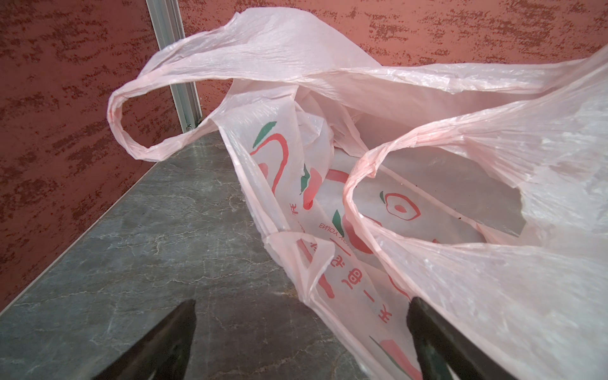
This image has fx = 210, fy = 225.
[request] Looking at this photo, what's the depth of the point at (180, 269)? Use m. Number only.
[reply] 0.209
[request] Range to the point at (290, 90)? Use m. Number only.
[reply] 0.184
[request] When you look at this photo, can you tell me which of the two, the point at (201, 354) or the point at (398, 17), is positioned farther away from the camera that took it?
[reply] point at (398, 17)
[request] What depth would a depth sensor at the camera report for the point at (170, 130)? Use m. Number only.
[reply] 0.424
[request] Of the point at (327, 360) and the point at (52, 40), which one is farther from the camera?
[reply] point at (52, 40)
